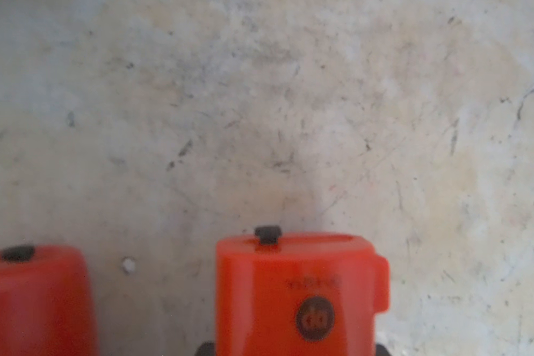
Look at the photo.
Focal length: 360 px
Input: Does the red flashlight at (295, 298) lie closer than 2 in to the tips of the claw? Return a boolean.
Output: true
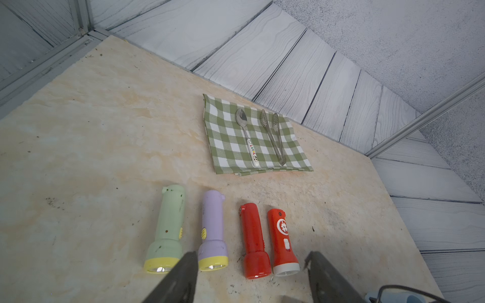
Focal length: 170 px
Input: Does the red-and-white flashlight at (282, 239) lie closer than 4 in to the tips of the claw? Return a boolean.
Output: false
